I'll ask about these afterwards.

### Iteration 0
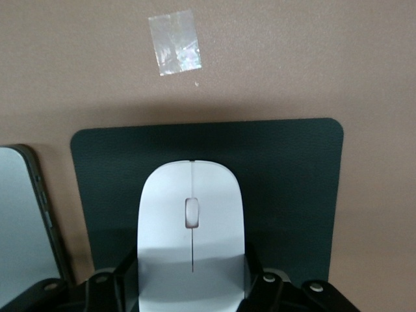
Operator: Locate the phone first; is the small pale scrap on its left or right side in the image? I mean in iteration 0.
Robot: Right.
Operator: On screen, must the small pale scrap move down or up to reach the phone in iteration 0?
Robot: Down.

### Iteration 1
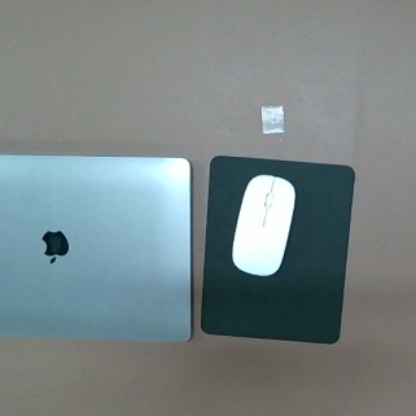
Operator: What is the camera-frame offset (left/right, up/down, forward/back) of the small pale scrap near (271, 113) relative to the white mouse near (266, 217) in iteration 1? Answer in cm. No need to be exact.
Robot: 1 centimetre right, 11 centimetres up, 1 centimetre back.
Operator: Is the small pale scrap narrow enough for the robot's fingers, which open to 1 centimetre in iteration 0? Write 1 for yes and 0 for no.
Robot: 0
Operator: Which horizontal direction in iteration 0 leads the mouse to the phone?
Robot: Left.
